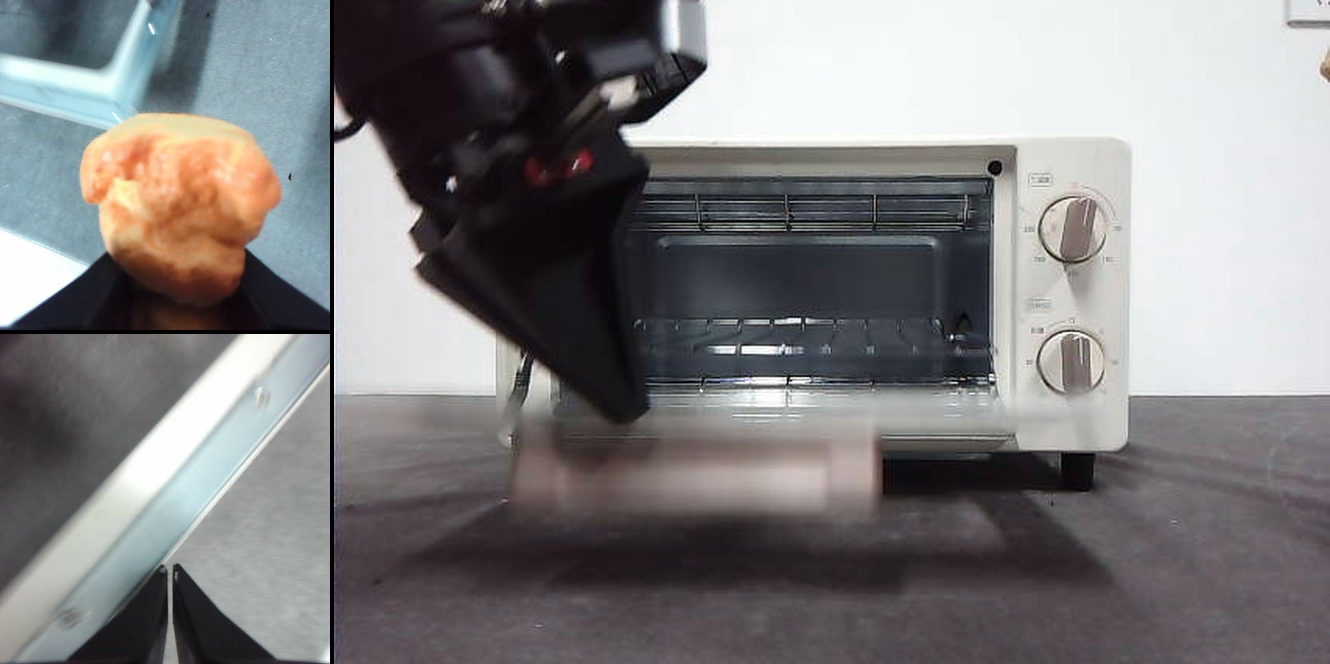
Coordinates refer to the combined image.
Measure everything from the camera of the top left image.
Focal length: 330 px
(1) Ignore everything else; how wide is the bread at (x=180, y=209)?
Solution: Around 4.6 cm
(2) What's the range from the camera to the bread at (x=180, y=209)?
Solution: Around 7.4 cm
